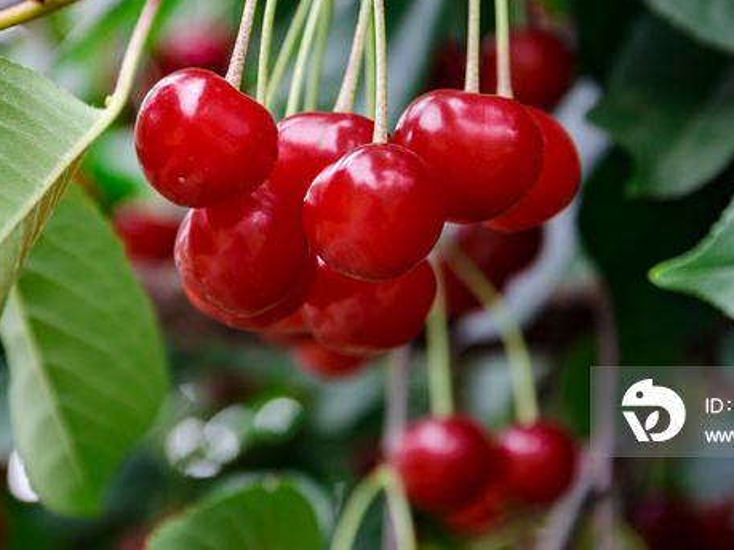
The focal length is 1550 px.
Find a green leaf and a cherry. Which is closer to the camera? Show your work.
Green leaf: pixel (80, 358), depth ≈ 27.5 cm
Cherry: pixel (474, 151), depth ≈ 20.2 cm
Compare the depths: 20.2 < 27.5
Closer: cherry
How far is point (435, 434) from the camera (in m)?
0.35
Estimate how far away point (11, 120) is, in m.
0.20
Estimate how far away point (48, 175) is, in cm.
19.9
